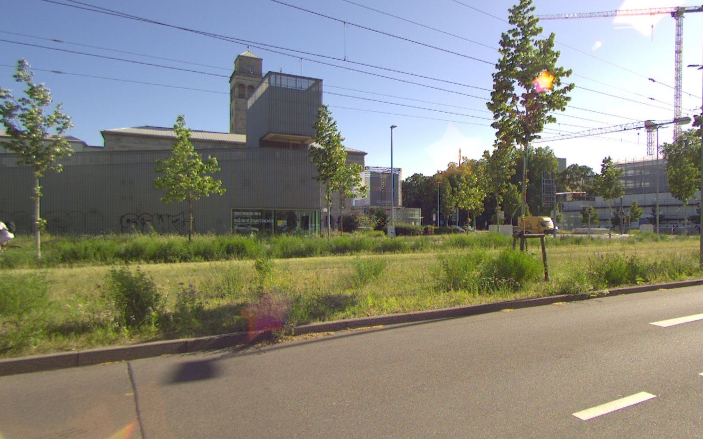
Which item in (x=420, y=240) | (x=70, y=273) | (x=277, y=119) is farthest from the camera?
(x=277, y=119)

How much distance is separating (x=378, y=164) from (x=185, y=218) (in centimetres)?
3044

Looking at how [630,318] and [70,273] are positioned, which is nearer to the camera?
[630,318]

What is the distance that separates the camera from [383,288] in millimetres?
8547

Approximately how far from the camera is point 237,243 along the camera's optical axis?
16.1 metres

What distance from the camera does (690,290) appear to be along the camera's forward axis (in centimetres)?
889

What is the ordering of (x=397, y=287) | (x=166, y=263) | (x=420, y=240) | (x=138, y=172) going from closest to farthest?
(x=397, y=287)
(x=166, y=263)
(x=420, y=240)
(x=138, y=172)

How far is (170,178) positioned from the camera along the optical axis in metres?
30.3

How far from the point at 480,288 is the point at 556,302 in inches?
51.3

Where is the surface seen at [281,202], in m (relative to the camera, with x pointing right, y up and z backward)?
(-5.70, 1.37, -38.90)

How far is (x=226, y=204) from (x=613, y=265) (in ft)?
104

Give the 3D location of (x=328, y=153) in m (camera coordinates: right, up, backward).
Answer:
(-0.95, 2.64, -19.34)

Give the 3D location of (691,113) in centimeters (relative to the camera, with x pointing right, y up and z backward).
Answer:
(1127, 338, -1462)

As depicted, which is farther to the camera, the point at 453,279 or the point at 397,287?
the point at 453,279

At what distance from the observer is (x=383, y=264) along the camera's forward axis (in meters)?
11.8

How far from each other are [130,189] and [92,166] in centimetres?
275

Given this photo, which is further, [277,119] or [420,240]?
[277,119]

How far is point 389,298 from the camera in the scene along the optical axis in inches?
278

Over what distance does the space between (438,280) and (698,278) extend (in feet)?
21.0

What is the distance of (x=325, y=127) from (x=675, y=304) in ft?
47.9

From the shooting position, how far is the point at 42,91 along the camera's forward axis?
14.9 metres

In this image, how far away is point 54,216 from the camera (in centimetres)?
3267

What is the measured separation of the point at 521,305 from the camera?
7.29 m
